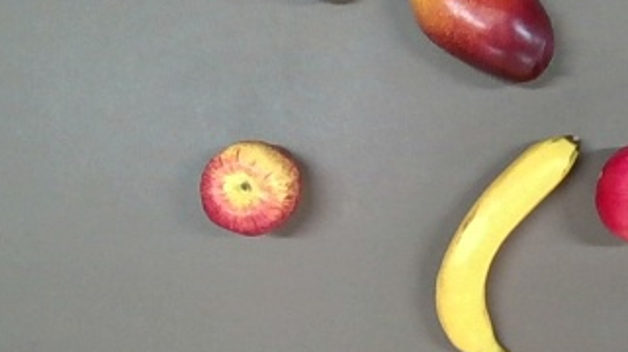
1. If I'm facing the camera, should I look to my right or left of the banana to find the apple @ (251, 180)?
right
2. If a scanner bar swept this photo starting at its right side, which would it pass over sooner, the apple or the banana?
the banana
